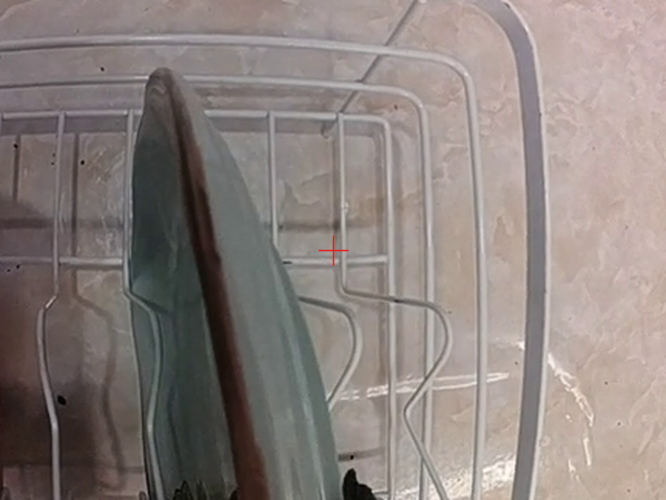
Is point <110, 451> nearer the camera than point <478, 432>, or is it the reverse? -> Point <110, 451>.
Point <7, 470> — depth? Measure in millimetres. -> Around 213 mm.
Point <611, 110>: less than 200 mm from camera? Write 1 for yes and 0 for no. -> 0
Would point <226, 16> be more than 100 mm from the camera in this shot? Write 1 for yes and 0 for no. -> 1
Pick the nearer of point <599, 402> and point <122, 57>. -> Point <122, 57>.
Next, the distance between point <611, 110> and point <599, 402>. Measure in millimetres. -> Around 172 mm.
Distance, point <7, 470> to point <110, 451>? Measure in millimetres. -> Around 55 mm.
